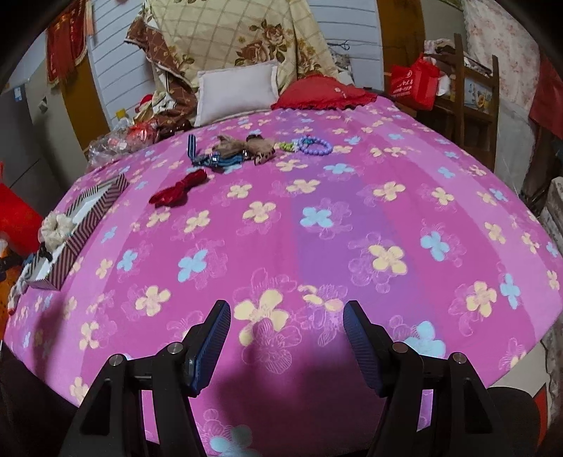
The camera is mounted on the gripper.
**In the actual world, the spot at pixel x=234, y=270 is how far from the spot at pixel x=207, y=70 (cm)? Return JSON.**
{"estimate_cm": 121.8}

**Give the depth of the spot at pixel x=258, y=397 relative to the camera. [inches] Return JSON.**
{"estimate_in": 4.9}

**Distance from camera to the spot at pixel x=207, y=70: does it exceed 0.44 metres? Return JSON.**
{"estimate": true}

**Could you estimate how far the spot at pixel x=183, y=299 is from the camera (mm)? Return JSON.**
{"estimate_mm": 188}

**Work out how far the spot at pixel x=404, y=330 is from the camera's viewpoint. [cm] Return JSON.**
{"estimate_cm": 14.0}

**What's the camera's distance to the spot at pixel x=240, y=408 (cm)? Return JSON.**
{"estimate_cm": 11.9}

